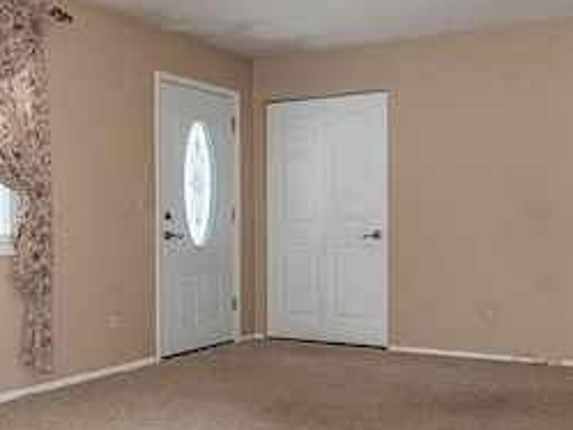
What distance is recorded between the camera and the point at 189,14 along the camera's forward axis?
18.4 feet

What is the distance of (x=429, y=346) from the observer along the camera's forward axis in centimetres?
658

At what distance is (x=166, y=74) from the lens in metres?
6.06

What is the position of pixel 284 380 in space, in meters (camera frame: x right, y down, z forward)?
(-0.03, 1.10, 5.30)

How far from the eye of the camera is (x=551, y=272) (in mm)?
6210

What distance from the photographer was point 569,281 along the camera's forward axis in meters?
6.15

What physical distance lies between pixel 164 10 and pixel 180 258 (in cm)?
189

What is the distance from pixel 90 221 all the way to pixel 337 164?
2499mm

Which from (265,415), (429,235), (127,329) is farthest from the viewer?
(429,235)

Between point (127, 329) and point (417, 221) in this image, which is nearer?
point (127, 329)

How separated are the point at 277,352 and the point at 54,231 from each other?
2.31 m

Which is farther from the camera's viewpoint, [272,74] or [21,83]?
[272,74]

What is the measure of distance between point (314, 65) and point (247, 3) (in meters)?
1.72

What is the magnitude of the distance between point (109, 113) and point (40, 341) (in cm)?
168

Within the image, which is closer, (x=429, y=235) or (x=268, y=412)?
(x=268, y=412)

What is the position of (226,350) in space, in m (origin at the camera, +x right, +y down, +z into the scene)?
(-0.50, 1.11, 6.46)

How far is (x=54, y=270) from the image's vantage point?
484 cm

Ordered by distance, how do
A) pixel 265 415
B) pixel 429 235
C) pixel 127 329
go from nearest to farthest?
pixel 265 415 < pixel 127 329 < pixel 429 235

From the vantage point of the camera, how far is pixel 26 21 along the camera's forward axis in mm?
4559

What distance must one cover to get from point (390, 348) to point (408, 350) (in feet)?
0.50

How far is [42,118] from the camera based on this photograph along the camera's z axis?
467 cm

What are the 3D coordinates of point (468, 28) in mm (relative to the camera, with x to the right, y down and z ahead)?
(1317, -1391, 6398)

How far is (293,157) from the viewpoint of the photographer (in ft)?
23.4
